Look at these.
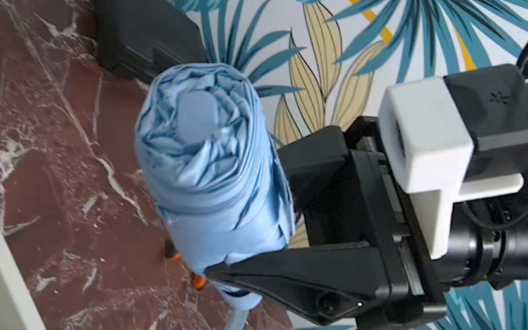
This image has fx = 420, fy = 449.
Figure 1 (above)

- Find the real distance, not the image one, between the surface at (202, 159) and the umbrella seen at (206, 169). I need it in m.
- 0.004 m
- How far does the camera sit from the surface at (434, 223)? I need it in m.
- 0.202 m
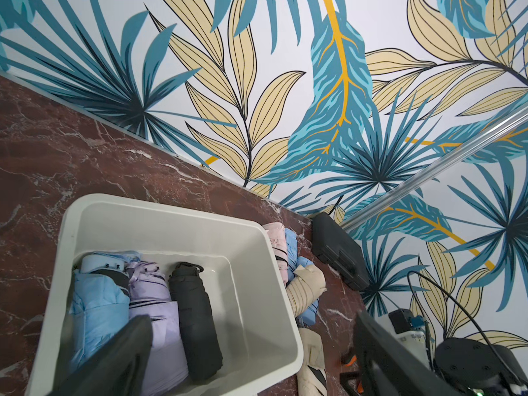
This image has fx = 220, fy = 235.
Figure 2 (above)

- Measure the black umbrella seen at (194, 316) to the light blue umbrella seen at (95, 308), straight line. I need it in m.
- 0.136 m
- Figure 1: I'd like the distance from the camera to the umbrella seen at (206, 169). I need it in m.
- 0.141 m
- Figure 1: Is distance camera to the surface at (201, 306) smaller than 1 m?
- Yes
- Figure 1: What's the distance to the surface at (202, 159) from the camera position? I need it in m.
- 0.139 m
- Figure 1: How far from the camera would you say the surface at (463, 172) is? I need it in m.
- 0.165 m
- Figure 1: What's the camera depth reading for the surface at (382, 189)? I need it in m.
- 0.231 m
